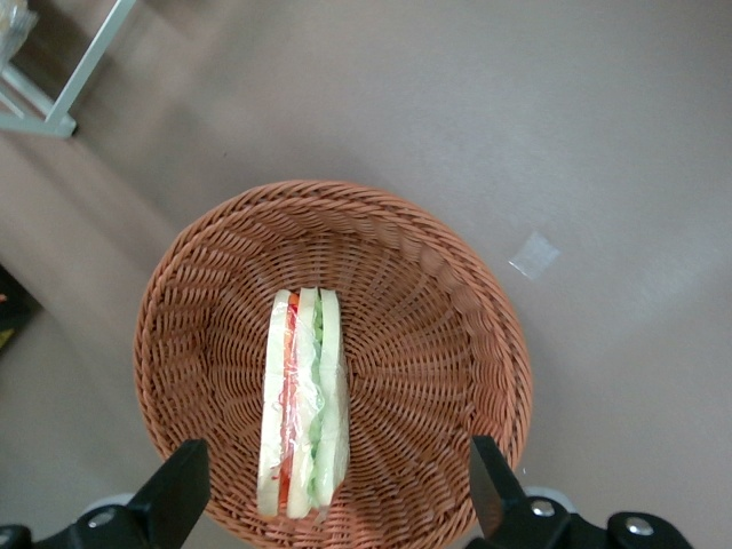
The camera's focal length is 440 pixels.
how far away is point (66, 251) from the camera in this shot
A) 0.395 m
B) 0.062 m
C) 0.213 m
D) 0.115 m
-> A)
How far does the round reddish-brown woven wicker basket at (458, 332) sit from point (469, 71)?
A) 0.122 m
B) 0.190 m
C) 0.050 m
D) 0.078 m
-> B)
Checking: how far is the round reddish-brown woven wicker basket at (458, 332) from my camera right now?
A) 0.338 m
B) 0.207 m
C) 0.077 m
D) 0.126 m
-> A)
Which one is farther, camera-wise: point (175, 503) or point (28, 197)?
A) point (28, 197)
B) point (175, 503)
-> A)
Camera distance of point (469, 71)?
A) 0.225 m
B) 0.315 m
-> B)
Measure the straight-line distance from point (66, 251) to point (563, 97).
A) 0.428 m
B) 0.200 m
C) 0.093 m
D) 0.918 m
-> A)
